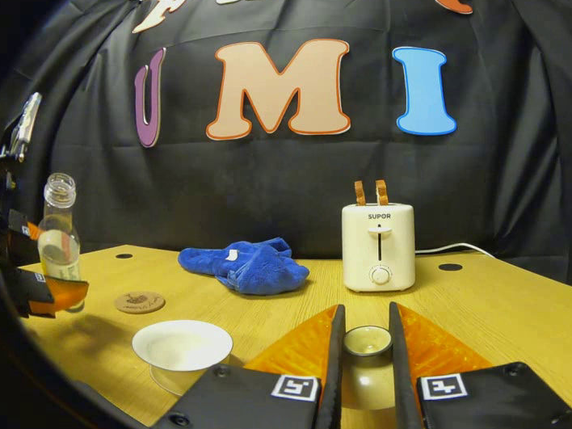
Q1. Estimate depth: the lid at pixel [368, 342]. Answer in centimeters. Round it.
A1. 11

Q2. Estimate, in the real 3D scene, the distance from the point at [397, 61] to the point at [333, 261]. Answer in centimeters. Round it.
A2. 67

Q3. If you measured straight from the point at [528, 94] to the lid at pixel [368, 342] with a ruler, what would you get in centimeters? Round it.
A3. 83

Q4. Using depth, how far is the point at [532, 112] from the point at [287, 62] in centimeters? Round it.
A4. 71

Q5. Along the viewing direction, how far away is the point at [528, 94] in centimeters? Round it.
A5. 41

